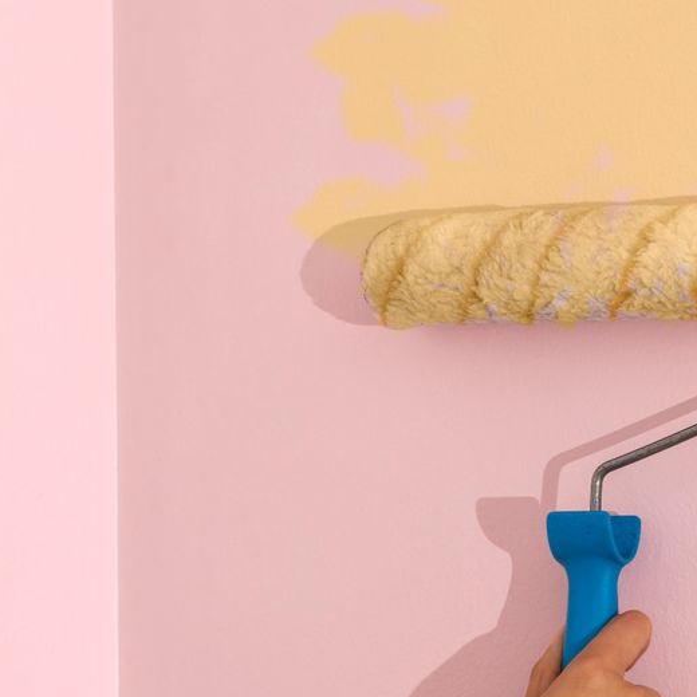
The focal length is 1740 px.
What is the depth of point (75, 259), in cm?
112.4
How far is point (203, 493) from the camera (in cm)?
111.1
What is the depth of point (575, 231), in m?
0.917
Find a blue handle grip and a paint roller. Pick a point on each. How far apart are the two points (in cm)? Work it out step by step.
Blue handle grip: pixel (590, 568), depth: about 93.6 cm
Paint roller: pixel (595, 288), depth: about 91.0 cm
Gap across the image: about 14.8 cm
Depth gap = 93.6 - 91.0 = 2.6 cm
Total distance = sqrt(gap across the image^2 + depth gap^2) = sqrt(14.8^2 + 2.6^2) = 15.0 cm
